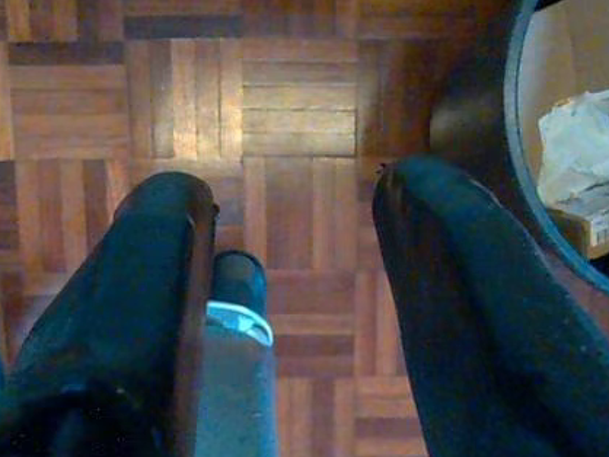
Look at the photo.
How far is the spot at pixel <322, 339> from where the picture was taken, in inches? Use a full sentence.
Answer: The spot at pixel <322, 339> lies at roughly 26.3 inches from the camera.
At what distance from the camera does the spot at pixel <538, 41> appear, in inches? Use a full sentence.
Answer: From the viewpoint of this photo, the spot at pixel <538, 41> is 20.1 inches away.
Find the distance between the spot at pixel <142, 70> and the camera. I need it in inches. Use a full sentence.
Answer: In camera coordinates, the spot at pixel <142, 70> has a depth of 24.9 inches.
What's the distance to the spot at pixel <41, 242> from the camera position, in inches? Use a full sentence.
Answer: Measured from the camera, the spot at pixel <41, 242> is 25.0 inches away.
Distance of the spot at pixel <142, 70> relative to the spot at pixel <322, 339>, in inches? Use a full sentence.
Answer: Going straight from the spot at pixel <322, 339> to the spot at pixel <142, 70> covers 13.9 inches.
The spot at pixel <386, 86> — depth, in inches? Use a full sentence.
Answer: The estimated depth of the spot at pixel <386, 86> from the camera is 25.6 inches.
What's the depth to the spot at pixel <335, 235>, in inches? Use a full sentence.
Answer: The range from the camera to the spot at pixel <335, 235> is 26.0 inches.
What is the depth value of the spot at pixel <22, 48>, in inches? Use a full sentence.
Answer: Relative to the camera, the spot at pixel <22, 48> sits at a depth of 24.5 inches.
